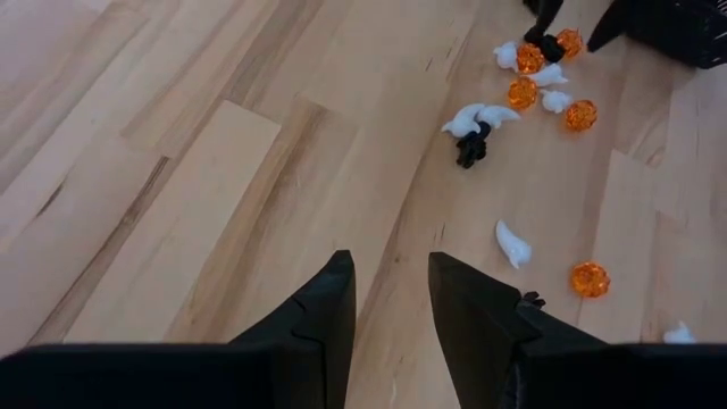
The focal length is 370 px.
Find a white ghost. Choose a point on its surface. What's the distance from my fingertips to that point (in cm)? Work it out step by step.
Where the fingertips would meet: pixel (400, 272), depth ≈ 11.0 cm
White ghost: pixel (462, 125), depth ≈ 25.6 cm
Ahead = object depth - fingertip depth = 25.6 - 11.0 = 14.6 cm
Right of the fingertips ≈ 5.7 cm
Down from the fingertips ≈ -7.6 cm
Distance = sqrt(ahead^2 + right^2 + down^2) = sqrt(14.6^2 + 5.7^2 + (-7.6)^2) = 17.4 cm
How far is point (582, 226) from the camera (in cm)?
26.2
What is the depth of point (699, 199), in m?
0.29
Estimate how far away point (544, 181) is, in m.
0.27
